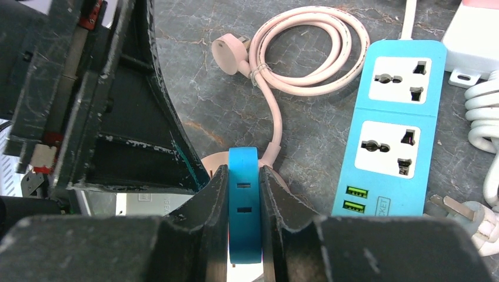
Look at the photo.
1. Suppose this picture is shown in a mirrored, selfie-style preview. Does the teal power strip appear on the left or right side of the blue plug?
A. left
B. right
A
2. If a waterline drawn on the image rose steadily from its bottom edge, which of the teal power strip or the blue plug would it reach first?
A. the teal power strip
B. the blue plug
B
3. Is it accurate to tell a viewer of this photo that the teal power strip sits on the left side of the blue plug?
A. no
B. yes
A
